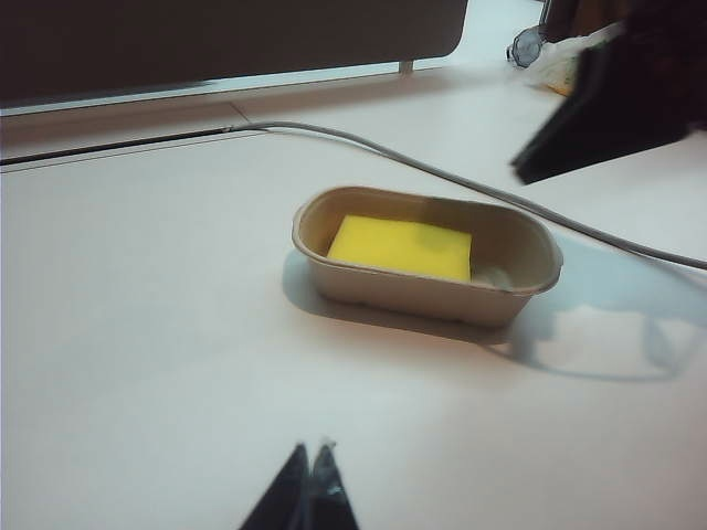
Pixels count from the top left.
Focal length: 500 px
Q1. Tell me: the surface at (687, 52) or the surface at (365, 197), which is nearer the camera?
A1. The surface at (687, 52)

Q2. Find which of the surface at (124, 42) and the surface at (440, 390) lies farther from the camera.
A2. The surface at (124, 42)

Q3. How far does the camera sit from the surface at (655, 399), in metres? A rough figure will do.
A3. 0.31 metres

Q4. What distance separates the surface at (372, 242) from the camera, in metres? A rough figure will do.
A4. 0.37 metres

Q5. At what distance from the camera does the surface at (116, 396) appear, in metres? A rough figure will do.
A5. 0.29 metres

